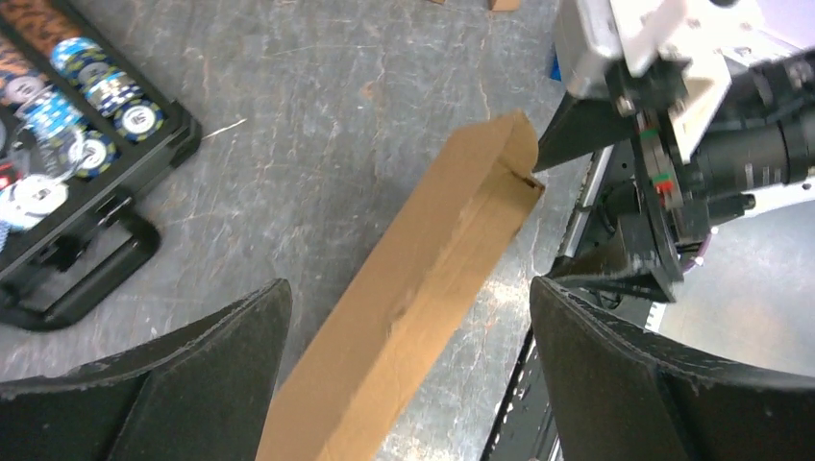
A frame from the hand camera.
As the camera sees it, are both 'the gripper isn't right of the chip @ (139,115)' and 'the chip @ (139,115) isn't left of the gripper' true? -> no
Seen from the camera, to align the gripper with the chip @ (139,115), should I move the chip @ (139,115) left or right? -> right
